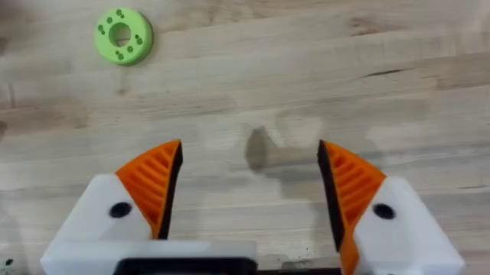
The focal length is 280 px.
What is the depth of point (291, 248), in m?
0.423
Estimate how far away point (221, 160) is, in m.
0.437
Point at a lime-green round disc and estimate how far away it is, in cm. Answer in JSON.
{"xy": [126, 54], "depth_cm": 43.5}
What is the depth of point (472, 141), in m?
0.390
